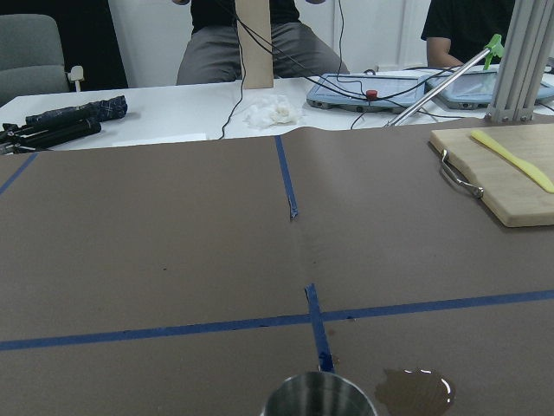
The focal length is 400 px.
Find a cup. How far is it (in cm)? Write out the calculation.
Position in the image: (318, 393)
Opposite edges: (272, 393), (363, 393)
Apparent size = 363 - 272 = 91 px
Actual size ≈ 3.8 cm
Depth = focal length · actual size / apparent size = 400 · 3.8 / 91 = 16.7 cm
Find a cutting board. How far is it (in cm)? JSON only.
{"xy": [516, 199], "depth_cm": 46.0}
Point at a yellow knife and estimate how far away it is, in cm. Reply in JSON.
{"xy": [528, 168], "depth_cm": 51.4}
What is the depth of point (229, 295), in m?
0.381
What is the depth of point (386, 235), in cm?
44.6
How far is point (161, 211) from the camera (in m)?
0.504
